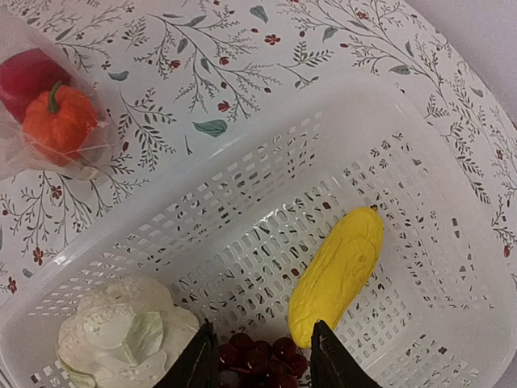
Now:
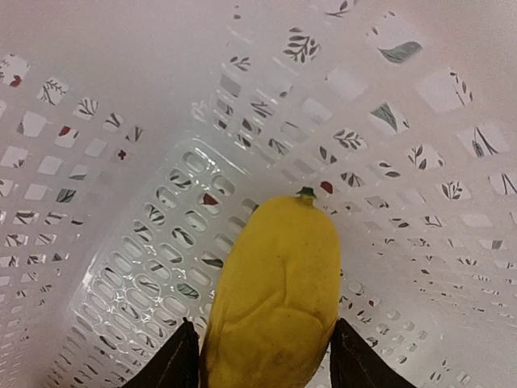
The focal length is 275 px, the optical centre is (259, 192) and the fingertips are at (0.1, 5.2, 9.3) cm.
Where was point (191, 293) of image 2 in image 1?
[304, 248]
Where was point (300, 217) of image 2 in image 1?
[373, 212]
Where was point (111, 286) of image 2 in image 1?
[262, 234]
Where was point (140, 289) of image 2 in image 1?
[277, 239]
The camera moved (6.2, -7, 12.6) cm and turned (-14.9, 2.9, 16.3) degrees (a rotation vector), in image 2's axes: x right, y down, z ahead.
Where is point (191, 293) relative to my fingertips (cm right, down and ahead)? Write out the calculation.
Match in image 1: (304, 248)
Lens distortion: small
Without the rotation = (304, 248) rotated by (14.9, -2.9, -16.3) degrees = (293, 164)
Shift in y = 164 - 293 = -129 px
Pixels from centre = 164 - 192 = -28 px
Depth = (focal length * move down - pixels from centre * move ahead) / shift = (275 * (-7) - (-28) * 12.6) / (-129) = (-1925 - (-352.8)) / (-129) = -1572.2 / (-129) = 12.2 cm
Right of the camera: about -3.3 cm
Down from the camera: about 4.8 cm
From the fingertips = (right, down, depth) - fingertips = (-3.3, 4.8, 12.2) - (0.1, 5.2, 9.3) = (-3.4, -0.4, 2.9) cm
Would closing now pinch that exact spot? no
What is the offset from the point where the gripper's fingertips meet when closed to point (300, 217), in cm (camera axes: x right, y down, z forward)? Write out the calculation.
Match in image 1: (373, 212)
Lens distortion: small
Without the rotation = (373, 212) rotated by (14.9, -2.9, -16.3) degrees = (351, 110)
Shift in y = 110 - 217 = -107 px
Pixels from centre = 110 - 192 = -82 px
Depth = (focal length * move down - pixels from centre * move ahead) / shift = (275 * (-7) - (-82) * 12.6) / (-107) = (-1925 - (-1033.2)) / (-107) = -891.8 / (-107) = 8.3 cm
Right of the camera = (x - centre x) * depth / focal length = (300 - 259) * 8.3 / 275 = 1.2 cm
Down from the camera = (y - centre y) * depth / focal length = (217 - 192) * 8.3 / 275 = 0.8 cm
From the fingertips = (right, down, depth) - fingertips = (1.2, 0.8, 8.3) - (0.1, 5.2, 9.3) = (1.1, -4.4, -1.0) cm
Would closing now pinch that exact spot? no
